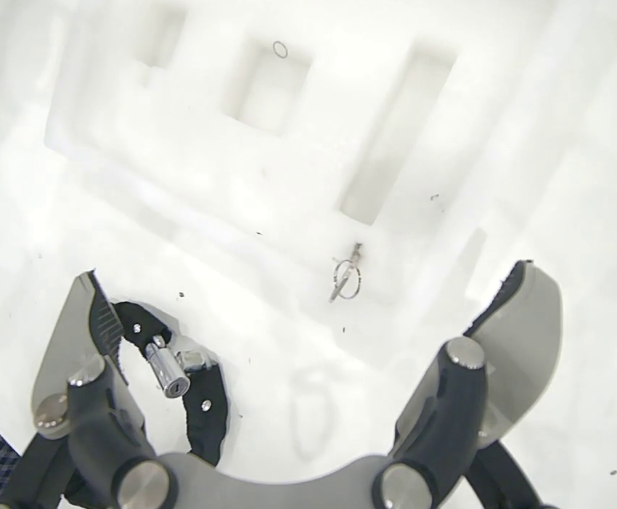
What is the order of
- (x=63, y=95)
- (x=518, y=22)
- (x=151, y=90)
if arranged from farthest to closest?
(x=63, y=95), (x=151, y=90), (x=518, y=22)

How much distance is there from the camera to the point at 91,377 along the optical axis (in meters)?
0.080

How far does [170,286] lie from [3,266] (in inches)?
8.82

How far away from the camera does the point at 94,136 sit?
0.251 m

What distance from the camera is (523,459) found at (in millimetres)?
213

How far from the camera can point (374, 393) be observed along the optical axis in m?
0.238

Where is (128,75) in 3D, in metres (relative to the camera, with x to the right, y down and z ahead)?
(-0.133, -0.132, 0.239)

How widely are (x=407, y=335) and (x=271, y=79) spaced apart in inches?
7.28

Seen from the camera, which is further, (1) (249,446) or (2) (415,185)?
(1) (249,446)

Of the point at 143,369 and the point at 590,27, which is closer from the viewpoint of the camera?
the point at 590,27

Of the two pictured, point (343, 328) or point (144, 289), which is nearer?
point (343, 328)

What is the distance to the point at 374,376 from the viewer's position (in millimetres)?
237

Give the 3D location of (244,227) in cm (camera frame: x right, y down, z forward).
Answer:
(-4.3, -1.8, 22.1)

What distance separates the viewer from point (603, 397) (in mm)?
198

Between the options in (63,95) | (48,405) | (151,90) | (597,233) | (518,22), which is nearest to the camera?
(48,405)

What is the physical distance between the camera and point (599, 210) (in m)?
0.192

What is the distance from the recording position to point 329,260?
0.670 feet

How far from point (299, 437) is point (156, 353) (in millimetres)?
124

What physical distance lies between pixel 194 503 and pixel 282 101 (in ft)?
0.677

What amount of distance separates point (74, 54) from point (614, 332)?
1.365 ft

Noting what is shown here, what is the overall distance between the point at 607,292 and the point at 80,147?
369 millimetres

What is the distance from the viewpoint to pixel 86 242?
0.302 meters

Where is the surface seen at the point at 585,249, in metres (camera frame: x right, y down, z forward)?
(0.157, -0.003, 0.196)
